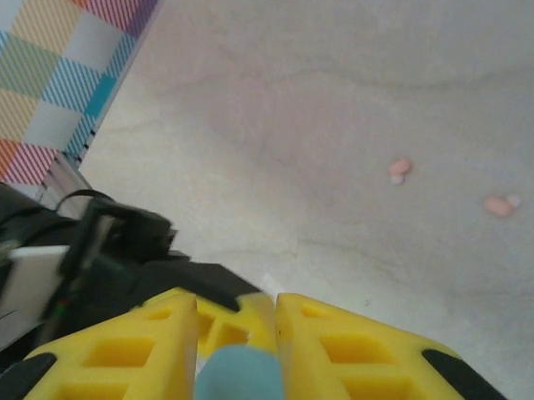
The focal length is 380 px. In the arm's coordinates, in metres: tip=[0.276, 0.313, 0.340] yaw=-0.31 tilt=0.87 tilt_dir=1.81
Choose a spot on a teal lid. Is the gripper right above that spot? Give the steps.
Teal lid: pixel (236, 376)
Going straight down, the gripper lands at: (410, 278)
Gap right in the picture ~ -0.010 m
Gap up in the picture ~ -0.019 m
Picture right, in the arm's axes = (cos(yaw), sin(yaw)) = (cos(-0.31), sin(-0.31)) = (0.952, -0.305)
Picture up, in the arm's axes = (-sin(yaw), cos(yaw)) = (0.305, 0.952)
Move = gap right * picture right + gap up * picture up = -0.010 * (0.952, -0.305) + (-0.019) * (0.305, 0.952) = (-0.015, -0.015) m
Target = tip + move = (0.276, 0.313) + (-0.015, -0.015) = (0.261, 0.298) m
Distance to move = sqrt((-0.015)**2 + (-0.015)**2) = 0.021 m
Lined up (within 0.02 m)? 0.021 >= 0.02, so no
